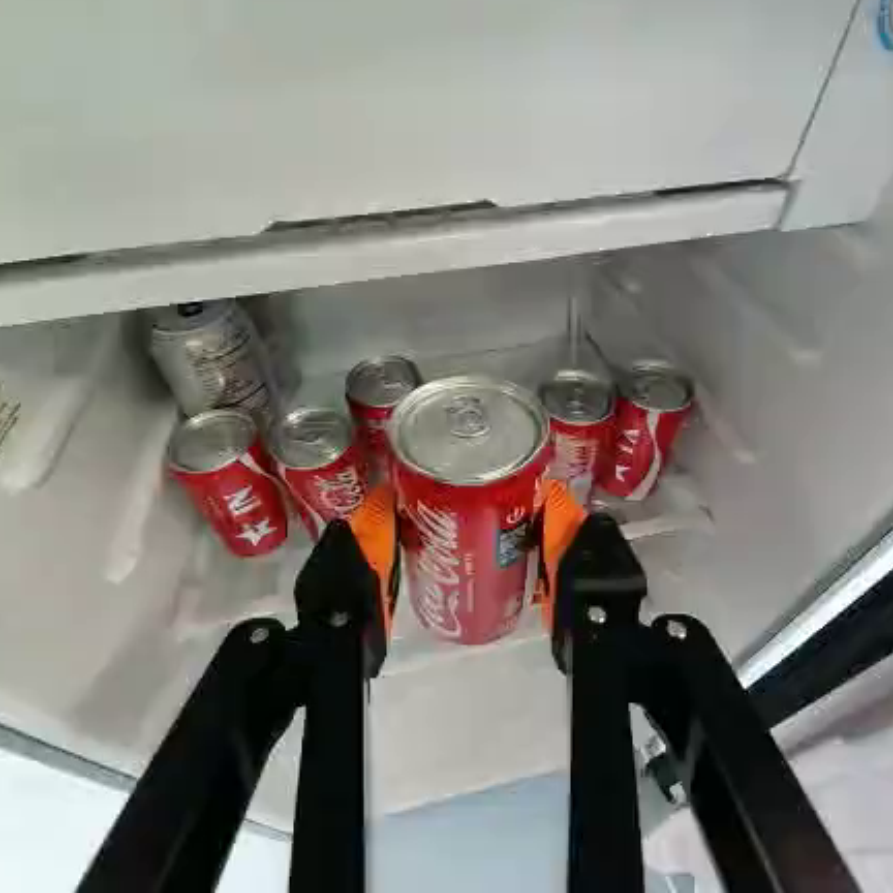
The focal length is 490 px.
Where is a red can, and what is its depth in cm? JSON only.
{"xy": [654, 395], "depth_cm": 33.8}
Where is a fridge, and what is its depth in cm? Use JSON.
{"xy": [788, 154], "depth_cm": 19.3}
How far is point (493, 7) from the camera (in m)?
0.13
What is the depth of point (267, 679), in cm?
11.5
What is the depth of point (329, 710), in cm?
10.4
